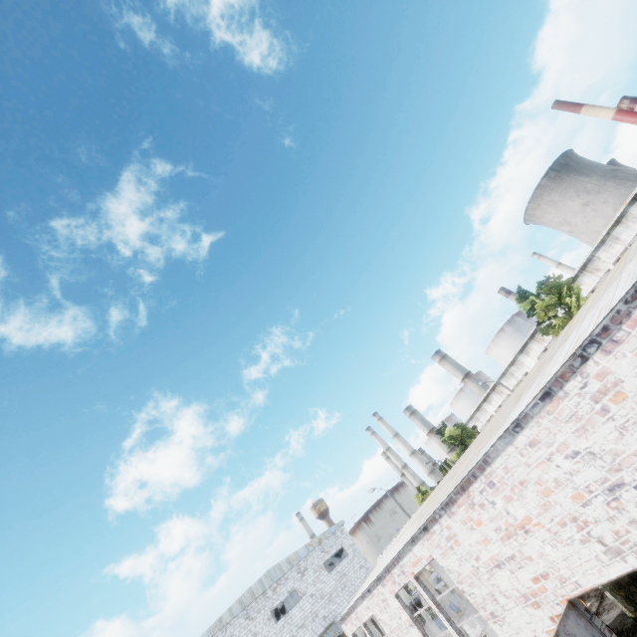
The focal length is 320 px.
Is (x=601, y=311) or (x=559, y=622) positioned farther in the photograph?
(x=559, y=622)

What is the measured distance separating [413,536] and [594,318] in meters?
8.25

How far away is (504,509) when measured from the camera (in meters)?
7.24

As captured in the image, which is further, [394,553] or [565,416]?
[394,553]

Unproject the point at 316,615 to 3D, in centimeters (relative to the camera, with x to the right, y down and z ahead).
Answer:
(-23, 2806, 3008)

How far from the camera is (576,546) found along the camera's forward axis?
20.4ft

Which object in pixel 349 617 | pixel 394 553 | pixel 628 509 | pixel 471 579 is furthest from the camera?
pixel 349 617

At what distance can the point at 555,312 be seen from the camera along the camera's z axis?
1959 cm

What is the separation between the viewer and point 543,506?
652cm

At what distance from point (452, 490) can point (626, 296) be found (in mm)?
5764

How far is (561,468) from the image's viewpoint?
19.9 ft

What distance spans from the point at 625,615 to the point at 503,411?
6178 mm

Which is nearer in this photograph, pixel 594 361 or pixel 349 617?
pixel 594 361

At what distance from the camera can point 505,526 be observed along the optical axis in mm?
7328

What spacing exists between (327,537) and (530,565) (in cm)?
3431

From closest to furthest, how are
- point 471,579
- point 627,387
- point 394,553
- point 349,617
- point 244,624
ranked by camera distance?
point 627,387, point 471,579, point 394,553, point 349,617, point 244,624

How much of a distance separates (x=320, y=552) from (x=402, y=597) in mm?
27340

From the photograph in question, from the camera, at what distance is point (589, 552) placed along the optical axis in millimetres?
6059

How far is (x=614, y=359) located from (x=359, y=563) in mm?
38669

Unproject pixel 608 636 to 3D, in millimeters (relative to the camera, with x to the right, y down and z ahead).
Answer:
(5747, 6299, 6309)

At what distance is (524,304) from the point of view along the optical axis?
20.9 meters

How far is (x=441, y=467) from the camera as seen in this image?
2520 inches

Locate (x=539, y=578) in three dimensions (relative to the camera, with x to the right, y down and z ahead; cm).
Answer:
(485, 570, 698)
